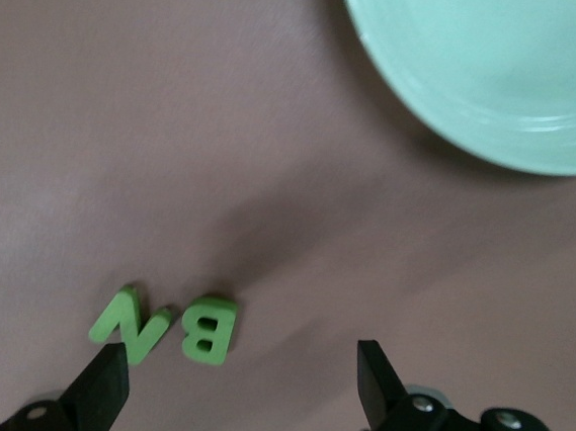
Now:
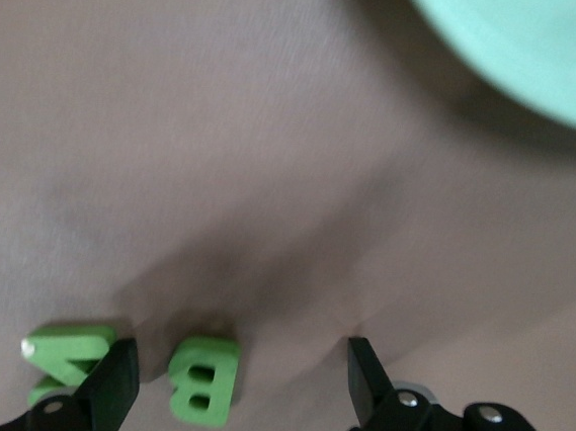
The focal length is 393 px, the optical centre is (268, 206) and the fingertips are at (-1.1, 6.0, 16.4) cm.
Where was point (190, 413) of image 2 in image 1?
[197, 353]
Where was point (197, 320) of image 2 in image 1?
[207, 283]
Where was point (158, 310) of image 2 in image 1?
[178, 274]
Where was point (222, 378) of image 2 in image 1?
[223, 328]
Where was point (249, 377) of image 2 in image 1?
[244, 328]
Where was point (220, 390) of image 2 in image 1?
[220, 337]
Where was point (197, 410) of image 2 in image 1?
[203, 351]
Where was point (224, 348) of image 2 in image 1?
[225, 306]
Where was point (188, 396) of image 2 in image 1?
[196, 340]
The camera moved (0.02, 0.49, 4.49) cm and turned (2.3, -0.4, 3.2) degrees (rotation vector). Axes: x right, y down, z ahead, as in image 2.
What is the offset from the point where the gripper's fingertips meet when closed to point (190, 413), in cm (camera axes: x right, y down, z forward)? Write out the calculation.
In image 1: (197, 353)
Lens distortion: small
With the camera's turn undone = (197, 353) rotated by (-2.3, 0.4, -3.2) degrees = (208, 375)
Parallax in y = 375 − 413 = -38 px
Pixels from centre = 375 − 206 = 169 px
Depth = (focal length × move down − pixels from centre × move ahead) ÷ parallax = (393 × 0.49 − 169 × 4.49) ÷ (-38) = (192.57 − 758.81) ÷ (-38) = -566.24 ÷ (-38) = 14.9 cm
Right of the camera = (x − centre x) × depth ÷ focal length = (190 − 268) × 14.9 ÷ 393 = -3.0 cm
Down from the camera = (y − centre y) × depth ÷ focal length = (413 − 206) × 14.9 ÷ 393 = 7.8 cm
Offset = (right, down, depth) − fingertips = (-3.0, 7.8, 14.9) − (-1.1, 6.0, 16.4) = (-1.9, 1.8, -1.5) cm
Between the fingers? maybe
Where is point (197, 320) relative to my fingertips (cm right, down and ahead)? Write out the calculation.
In image 1: (207, 283)
Lens distortion: small
With the camera's turn undone = (207, 283) rotated by (-2.3, 0.4, -3.2) degrees = (214, 303)
Parallax in x = 214 − 197 = 17 px
Pixels from centre = 214 − 268 = -54 px
Depth = (focal length × move right − pixels from centre × move ahead) ÷ parallax = (393 × 0.02 − (-54) × 4.49) ÷ 17 = (7.86 − (-242.46)) ÷ 17 = 250.32 ÷ 17 = 14.7 cm
Right of the camera = (x − centre x) × depth ÷ focal length = (197 − 268) × 14.7 ÷ 393 = -2.7 cm
Down from the camera = (y − centre y) × depth ÷ focal length = (320 − 206) × 14.7 ÷ 393 = 4.3 cm
Offset = (right, down, depth) − fingertips = (-2.7, 4.3, 14.7) − (-1.1, 6.0, 16.4) = (-1.6, -1.7, -1.7) cm
Between the fingers? no
